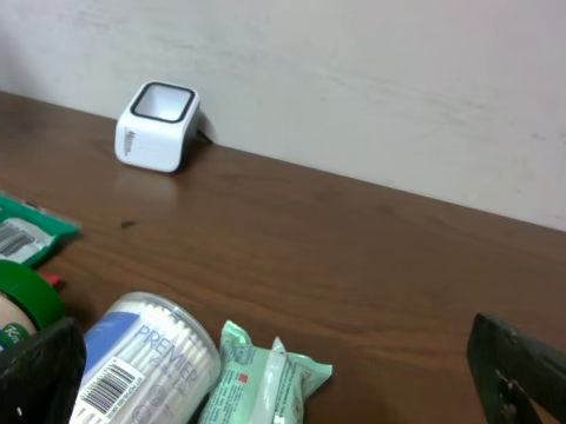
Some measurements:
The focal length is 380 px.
For alignment with the cotton-swab tub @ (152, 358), the direction of travel is left.
The gap between the jaw tips and the mint wipes pack @ (268, 381) is about 0.160 metres.
Compared with the fingertips, the white cube scanner sits off to the side by 0.147 metres left.
The forward distance from the fingertips along the gripper's axis to the cotton-swab tub is 0.072 metres.
In the gripper's camera frame, the direction toward the cotton-swab tub is down.
